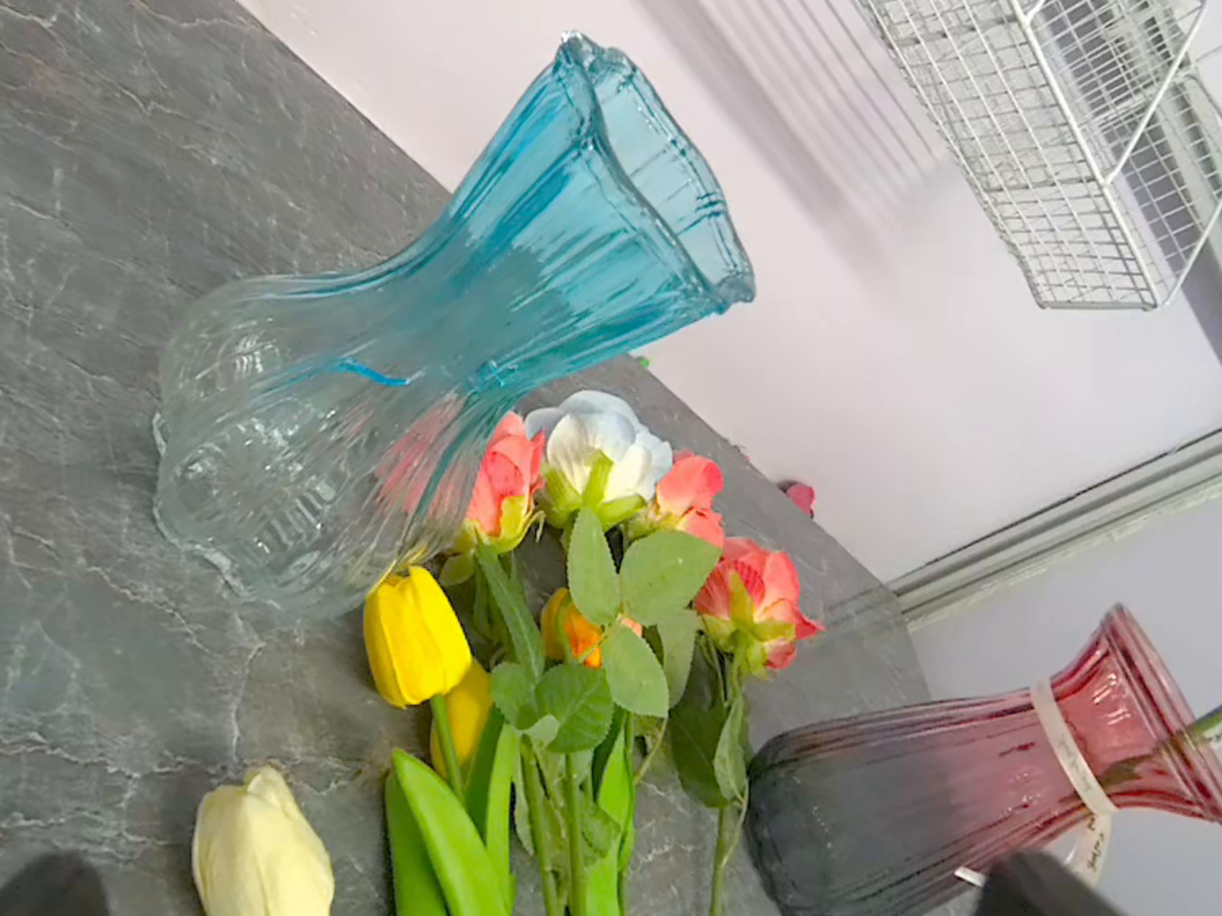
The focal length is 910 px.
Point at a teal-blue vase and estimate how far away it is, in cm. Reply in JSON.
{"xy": [339, 386], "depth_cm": 27.0}
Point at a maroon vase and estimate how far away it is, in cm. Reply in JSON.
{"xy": [889, 798], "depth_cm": 47.2}
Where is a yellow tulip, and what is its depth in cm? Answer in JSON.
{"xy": [258, 855], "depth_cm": 24.5}
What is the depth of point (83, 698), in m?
0.260
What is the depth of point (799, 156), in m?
0.644
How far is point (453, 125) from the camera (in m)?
0.605
